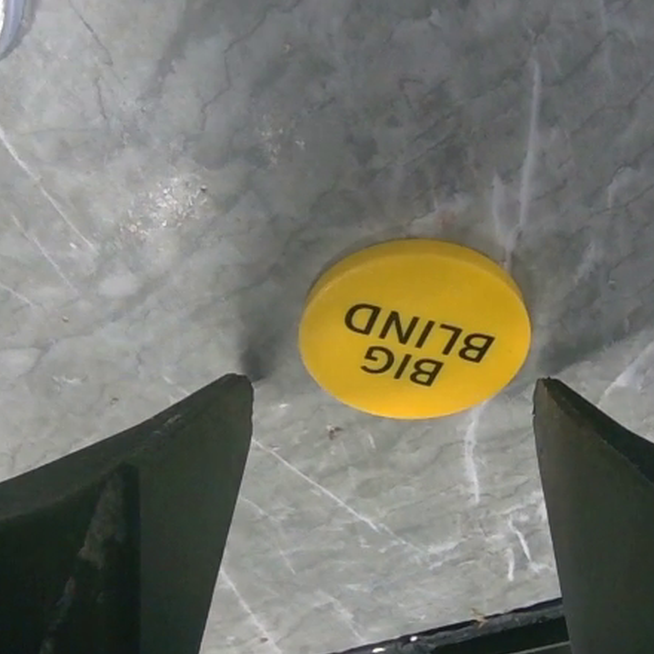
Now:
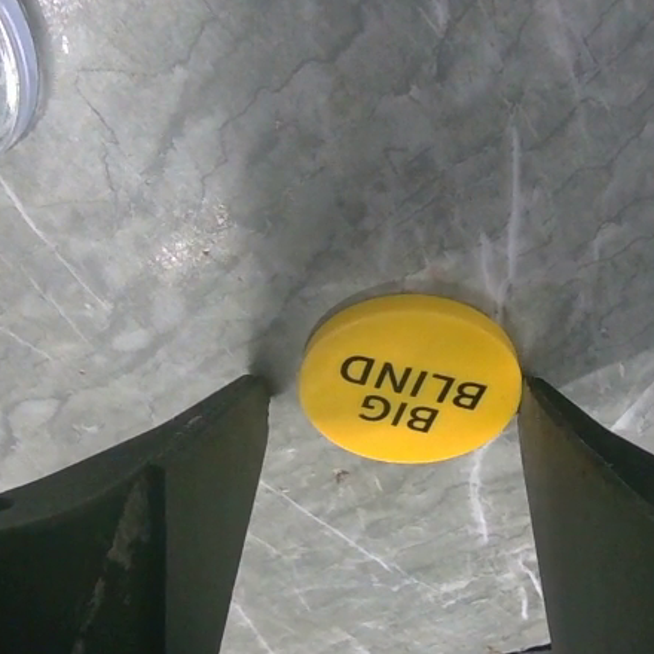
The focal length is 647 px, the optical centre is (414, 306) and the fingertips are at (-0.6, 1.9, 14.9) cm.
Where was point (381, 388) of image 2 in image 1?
[385, 339]
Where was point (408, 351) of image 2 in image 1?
[415, 300]
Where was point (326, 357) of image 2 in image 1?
[329, 305]
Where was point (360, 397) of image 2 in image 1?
[363, 348]
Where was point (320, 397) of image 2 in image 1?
[321, 348]
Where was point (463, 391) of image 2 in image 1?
[469, 343]
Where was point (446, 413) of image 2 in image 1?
[451, 366]
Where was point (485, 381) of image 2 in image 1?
[493, 332]
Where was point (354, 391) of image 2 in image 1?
[357, 342]
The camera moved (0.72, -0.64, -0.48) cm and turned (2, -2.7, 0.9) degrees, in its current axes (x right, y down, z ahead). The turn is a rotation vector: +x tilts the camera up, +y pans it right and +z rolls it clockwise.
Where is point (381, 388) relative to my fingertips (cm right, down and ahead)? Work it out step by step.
Same point in image 1: (385, 339)
Lens distortion: small
Without the rotation = (385, 339) rotated by (-2, 2.7, -0.9) degrees = (416, 362)
Parallax in x = 416 - 381 = 35 px
Pixels from centre = 416 - 414 = 2 px
Depth = (focal length × move right - pixels from centre × move ahead) / parallax = (647 × 0.72 - 2 × (-0.48)) / 35 = (465.84 - (-0.96)) / 35 = 466.8 / 35 = 13.3 cm
Right of the camera = (x - centre x) × depth / focal length = (381 - 414) × 13.3 / 647 = -0.7 cm
Down from the camera = (y - centre y) × depth / focal length = (388 - 306) × 13.3 / 647 = 1.7 cm
From the fingertips = (right, down, depth) - fingertips = (-0.7, 1.7, 13.3) - (-0.6, 1.9, 14.9) = (-0.1, -0.2, -1.6) cm
Would the fingertips close on that exact spot? maybe
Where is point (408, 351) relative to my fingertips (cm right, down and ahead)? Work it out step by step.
Same point in image 1: (415, 300)
Lens distortion: small
Without the rotation = (415, 300) rotated by (-2, 2.7, -0.9) degrees = (446, 322)
Parallax in x = 446 - 408 = 38 px
Pixels from centre = 446 - 414 = 32 px
Depth = (focal length × move right - pixels from centre × move ahead) / parallax = (647 × 0.72 - 32 × (-0.48)) / 38 = (465.84 - (-15.36)) / 38 = 481.2 / 38 = 12.7 cm
Right of the camera = (x - centre x) × depth / focal length = (408 - 414) × 12.7 / 647 = -0.1 cm
Down from the camera = (y - centre y) × depth / focal length = (351 - 306) × 12.7 / 647 = 0.9 cm
From the fingertips = (right, down, depth) - fingertips = (-0.1, 0.9, 12.7) - (-0.6, 1.9, 14.9) = (0.5, -1.0, -2.2) cm
Would the fingertips close on that exact spot? no
